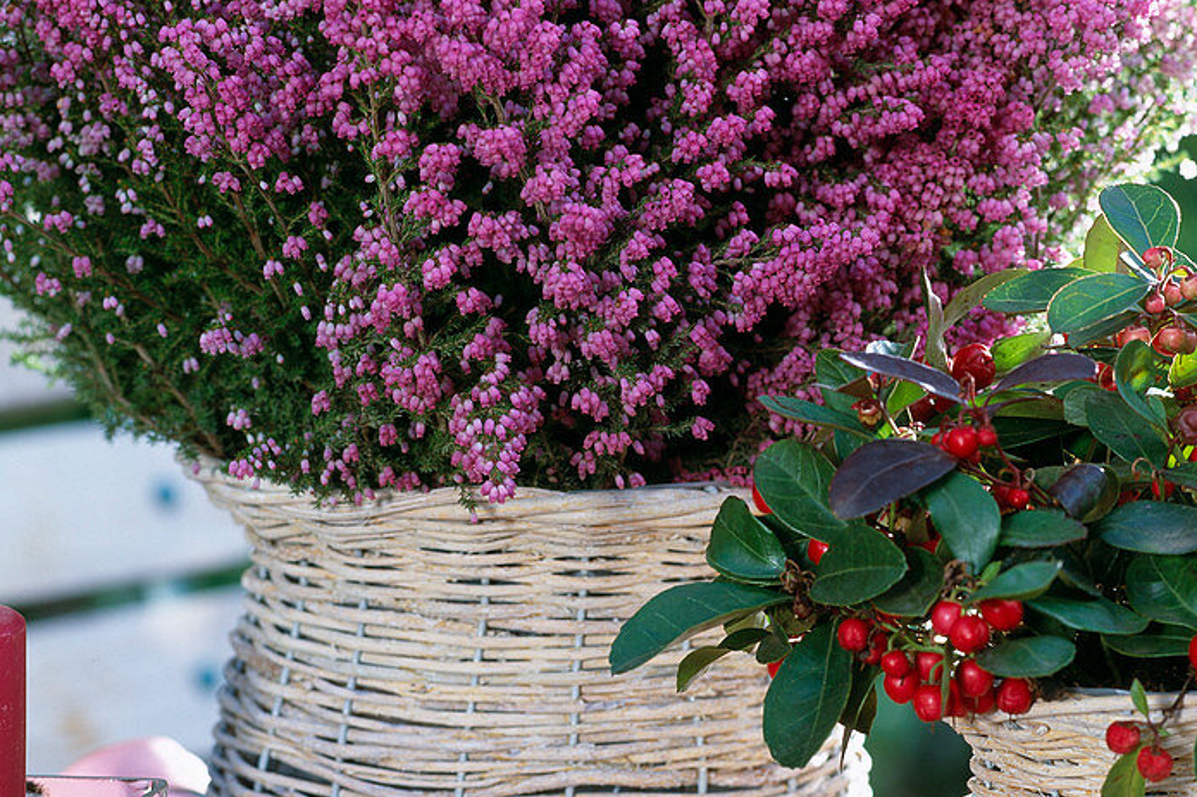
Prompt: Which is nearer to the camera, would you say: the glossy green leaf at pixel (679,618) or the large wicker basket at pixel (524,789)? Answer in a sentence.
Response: Of the glossy green leaf at pixel (679,618) and the large wicker basket at pixel (524,789), the lower depth value goes to the glossy green leaf.

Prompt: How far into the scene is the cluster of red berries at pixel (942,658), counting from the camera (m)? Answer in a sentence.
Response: From the lens, the cluster of red berries at pixel (942,658) is about 0.742m away.

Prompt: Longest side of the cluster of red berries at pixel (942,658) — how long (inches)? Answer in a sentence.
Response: Based on the photo, the length of the cluster of red berries at pixel (942,658) is estimated at 2.0in.

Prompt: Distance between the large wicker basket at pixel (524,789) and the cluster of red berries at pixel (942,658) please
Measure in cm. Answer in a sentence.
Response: In the real scene, the large wicker basket at pixel (524,789) and the cluster of red berries at pixel (942,658) are separated by 19.4cm, point to point.

